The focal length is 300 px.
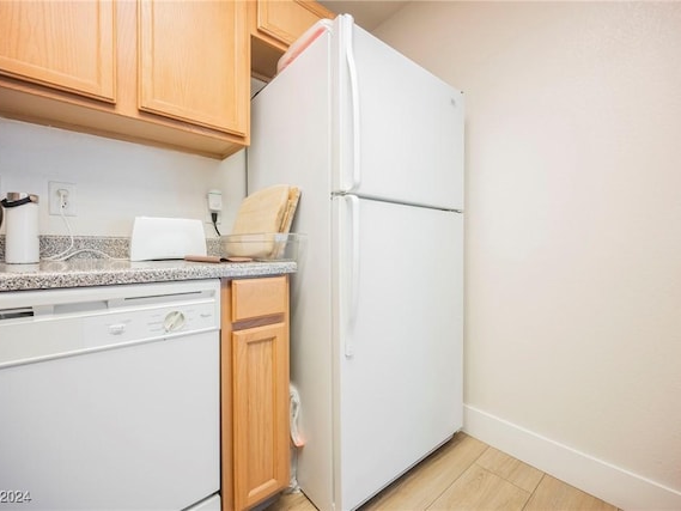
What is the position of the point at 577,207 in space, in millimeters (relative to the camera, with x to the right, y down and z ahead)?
(952, -192, 1194)

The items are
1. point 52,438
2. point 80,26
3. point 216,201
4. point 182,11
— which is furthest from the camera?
point 216,201

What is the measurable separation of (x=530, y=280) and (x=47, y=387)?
163 centimetres

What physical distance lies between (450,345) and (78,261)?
1.57 m

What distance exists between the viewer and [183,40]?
1134 millimetres

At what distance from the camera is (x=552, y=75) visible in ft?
4.13

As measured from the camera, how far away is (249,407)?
944mm

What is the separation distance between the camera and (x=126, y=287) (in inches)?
29.3

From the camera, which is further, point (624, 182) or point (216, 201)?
point (216, 201)

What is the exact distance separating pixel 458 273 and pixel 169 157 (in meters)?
1.47

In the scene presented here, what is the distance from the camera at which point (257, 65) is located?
1.58 metres

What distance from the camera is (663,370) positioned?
1006 millimetres

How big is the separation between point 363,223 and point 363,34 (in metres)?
0.63

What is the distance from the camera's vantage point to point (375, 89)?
1059 mm

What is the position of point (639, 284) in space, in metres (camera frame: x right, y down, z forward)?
(1.07, 0.10, 1.06)

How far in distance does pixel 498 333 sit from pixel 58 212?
1.94 meters

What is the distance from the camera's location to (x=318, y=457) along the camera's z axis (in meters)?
1.08

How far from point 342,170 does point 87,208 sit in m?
1.06

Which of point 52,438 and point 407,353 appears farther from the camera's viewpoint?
point 407,353

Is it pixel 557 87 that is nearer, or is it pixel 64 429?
pixel 64 429

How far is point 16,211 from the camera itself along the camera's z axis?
96 centimetres

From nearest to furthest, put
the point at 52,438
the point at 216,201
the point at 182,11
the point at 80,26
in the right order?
1. the point at 52,438
2. the point at 80,26
3. the point at 182,11
4. the point at 216,201

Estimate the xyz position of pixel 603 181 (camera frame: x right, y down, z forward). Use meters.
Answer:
(1.00, -0.28, 1.13)
